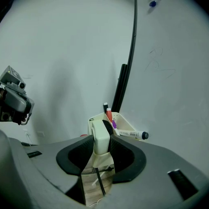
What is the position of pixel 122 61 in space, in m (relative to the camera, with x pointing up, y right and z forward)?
(0.489, 0.209, 0.606)

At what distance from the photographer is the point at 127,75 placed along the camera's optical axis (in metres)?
0.17

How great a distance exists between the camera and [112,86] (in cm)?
67.5

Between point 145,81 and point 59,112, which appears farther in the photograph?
point 59,112

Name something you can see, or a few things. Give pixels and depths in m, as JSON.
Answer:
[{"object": "cream-white eraser", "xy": [102, 139], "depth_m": 0.099}, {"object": "tray", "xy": [129, 124], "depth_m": 0.153}]

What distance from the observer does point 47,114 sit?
0.52 meters

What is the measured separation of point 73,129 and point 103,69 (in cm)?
79.0

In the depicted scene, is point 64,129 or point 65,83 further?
point 64,129

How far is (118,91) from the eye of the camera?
206 millimetres

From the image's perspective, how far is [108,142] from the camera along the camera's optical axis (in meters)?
0.10

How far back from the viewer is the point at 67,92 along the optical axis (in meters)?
0.53

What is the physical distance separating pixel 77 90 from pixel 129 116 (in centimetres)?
54.5

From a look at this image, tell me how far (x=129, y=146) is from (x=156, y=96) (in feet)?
0.32

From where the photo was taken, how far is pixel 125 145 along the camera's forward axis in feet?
0.22

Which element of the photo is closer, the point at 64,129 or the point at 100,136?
the point at 100,136

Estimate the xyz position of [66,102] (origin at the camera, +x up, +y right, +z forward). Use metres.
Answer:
(0.014, -0.381, 0.564)

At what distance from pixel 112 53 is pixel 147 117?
70.3cm

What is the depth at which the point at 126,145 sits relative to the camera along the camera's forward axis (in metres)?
0.07
